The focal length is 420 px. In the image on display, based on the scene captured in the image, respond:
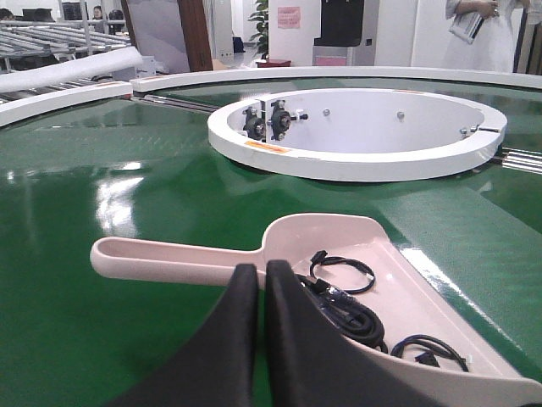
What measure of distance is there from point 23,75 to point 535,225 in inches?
63.19

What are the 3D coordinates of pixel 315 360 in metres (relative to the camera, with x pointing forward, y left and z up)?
(0.070, -0.010, -0.029)

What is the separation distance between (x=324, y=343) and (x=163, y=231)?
1.441ft

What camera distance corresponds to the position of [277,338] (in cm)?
9.3

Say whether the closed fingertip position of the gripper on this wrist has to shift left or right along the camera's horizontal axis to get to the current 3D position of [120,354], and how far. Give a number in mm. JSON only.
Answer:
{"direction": "left", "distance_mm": 104}

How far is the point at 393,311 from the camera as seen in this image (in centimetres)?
35.6

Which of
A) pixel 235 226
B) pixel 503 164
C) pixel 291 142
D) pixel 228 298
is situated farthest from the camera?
pixel 291 142

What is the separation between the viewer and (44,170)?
2.285 feet

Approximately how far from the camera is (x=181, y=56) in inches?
77.02

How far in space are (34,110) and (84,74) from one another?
0.627 metres

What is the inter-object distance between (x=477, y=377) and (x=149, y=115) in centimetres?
96.3

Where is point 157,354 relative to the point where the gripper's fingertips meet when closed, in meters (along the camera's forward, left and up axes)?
(0.199, 0.075, -0.098)

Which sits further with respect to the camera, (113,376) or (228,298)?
(113,376)

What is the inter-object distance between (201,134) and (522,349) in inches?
27.26

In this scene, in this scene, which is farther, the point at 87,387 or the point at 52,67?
the point at 52,67

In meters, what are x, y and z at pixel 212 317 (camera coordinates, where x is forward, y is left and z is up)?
(0.087, 0.009, -0.027)

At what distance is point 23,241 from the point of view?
1.568 ft

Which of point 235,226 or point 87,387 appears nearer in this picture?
point 87,387

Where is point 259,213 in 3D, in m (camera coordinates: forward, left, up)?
(0.539, -0.003, -0.036)

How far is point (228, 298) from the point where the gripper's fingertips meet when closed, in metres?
0.026

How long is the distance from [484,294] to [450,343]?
8.5 centimetres

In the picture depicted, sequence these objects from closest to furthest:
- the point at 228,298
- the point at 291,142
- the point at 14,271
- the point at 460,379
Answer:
the point at 228,298, the point at 460,379, the point at 14,271, the point at 291,142

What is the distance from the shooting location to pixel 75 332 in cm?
34.2

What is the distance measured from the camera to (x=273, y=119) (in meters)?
1.067

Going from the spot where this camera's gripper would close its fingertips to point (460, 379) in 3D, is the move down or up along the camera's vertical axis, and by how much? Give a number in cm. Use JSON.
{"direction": "down", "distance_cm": 8.1}

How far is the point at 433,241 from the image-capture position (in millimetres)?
465

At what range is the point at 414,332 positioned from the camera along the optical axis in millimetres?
332
